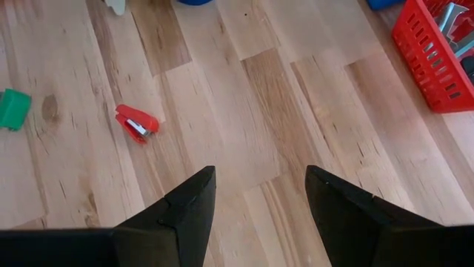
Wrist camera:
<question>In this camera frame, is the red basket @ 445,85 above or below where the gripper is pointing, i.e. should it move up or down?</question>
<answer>Up</answer>
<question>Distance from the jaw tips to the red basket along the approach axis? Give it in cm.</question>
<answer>9.3 centimeters</answer>
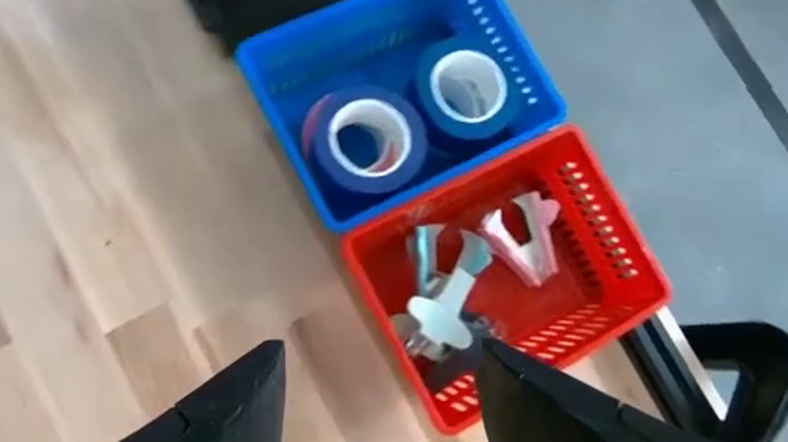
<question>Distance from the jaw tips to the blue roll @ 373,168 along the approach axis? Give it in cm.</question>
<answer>19.7 centimeters</answer>
